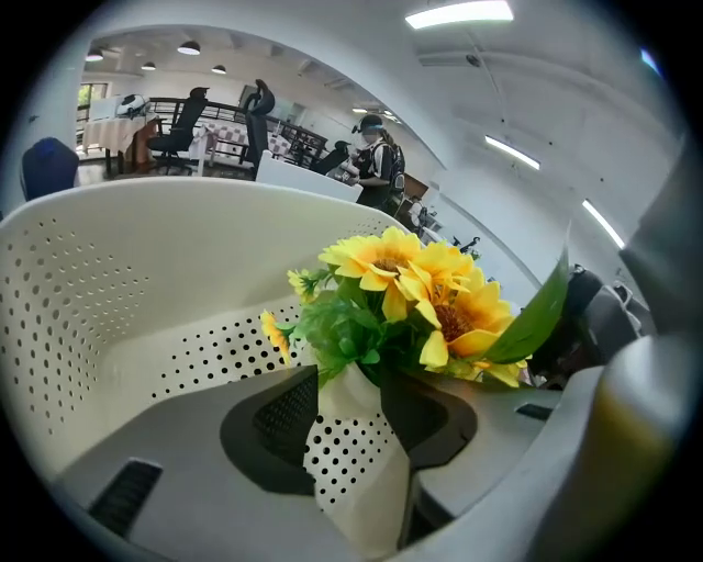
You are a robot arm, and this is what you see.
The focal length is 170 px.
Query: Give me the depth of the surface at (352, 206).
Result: The camera is 0.18 meters from the surface at (352, 206).
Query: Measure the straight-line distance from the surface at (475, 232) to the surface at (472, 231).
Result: Approximately 0.07 meters.
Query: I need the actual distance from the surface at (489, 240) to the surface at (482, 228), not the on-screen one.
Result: The distance is about 0.36 meters.
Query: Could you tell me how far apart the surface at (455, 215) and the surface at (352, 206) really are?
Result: It's about 5.11 meters.
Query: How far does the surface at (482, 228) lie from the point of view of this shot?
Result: I'd say 3.50 meters.
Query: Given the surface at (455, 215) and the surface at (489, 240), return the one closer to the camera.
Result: The surface at (489, 240), it seems.
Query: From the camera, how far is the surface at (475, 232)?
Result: About 3.67 meters from the camera.
